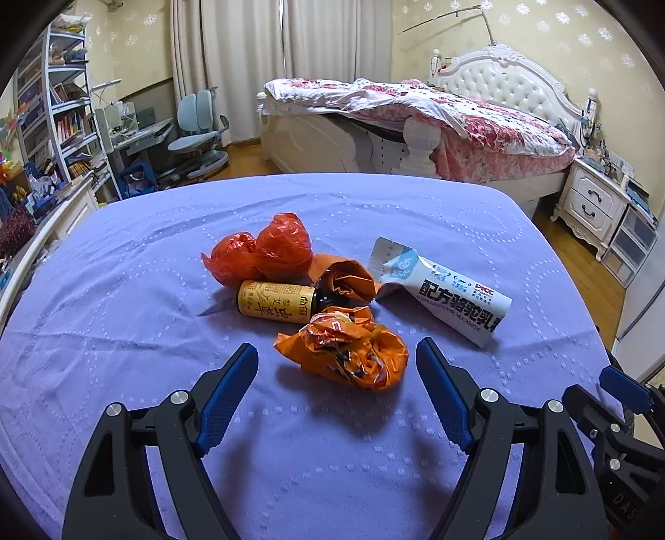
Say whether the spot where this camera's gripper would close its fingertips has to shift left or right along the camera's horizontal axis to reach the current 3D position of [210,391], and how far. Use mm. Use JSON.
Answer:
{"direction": "left", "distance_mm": 44}

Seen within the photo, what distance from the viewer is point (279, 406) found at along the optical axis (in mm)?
123

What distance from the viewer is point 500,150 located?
2.088 ft

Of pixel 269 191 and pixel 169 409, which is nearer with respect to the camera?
pixel 169 409

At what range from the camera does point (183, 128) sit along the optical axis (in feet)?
5.696

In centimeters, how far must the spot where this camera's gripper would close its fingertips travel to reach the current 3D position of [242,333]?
6.5

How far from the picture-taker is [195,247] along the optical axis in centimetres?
22.3

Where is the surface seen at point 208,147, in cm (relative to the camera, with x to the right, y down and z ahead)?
(-122.0, -127.5, 200.5)

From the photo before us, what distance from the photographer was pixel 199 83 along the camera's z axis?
1.665 m

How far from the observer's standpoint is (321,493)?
3.52 inches

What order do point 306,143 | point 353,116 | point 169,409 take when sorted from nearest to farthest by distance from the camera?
point 169,409, point 353,116, point 306,143

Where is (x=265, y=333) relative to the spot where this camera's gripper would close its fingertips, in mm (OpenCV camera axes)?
(-43, 0, 25)

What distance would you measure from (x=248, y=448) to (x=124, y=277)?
8.39 inches

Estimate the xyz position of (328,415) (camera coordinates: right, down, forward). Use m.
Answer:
(-0.003, 0.071, 0.120)

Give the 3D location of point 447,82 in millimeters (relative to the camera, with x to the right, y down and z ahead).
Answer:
(1238, -2158, 1956)

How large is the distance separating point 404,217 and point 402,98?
0.420m

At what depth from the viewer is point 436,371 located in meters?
0.091

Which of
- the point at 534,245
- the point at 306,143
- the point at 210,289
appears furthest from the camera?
the point at 306,143

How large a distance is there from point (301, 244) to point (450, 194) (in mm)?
223

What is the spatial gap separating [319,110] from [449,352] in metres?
0.969

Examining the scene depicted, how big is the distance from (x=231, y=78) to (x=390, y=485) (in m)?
2.914

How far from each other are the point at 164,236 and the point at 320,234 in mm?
182

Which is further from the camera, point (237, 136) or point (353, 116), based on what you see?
point (237, 136)

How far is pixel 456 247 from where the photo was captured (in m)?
0.211

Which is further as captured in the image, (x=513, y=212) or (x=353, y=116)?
(x=353, y=116)

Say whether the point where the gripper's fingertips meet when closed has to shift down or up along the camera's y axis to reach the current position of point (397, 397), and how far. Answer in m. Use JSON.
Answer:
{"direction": "down", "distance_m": 0.029}

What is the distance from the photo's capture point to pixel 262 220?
249 mm
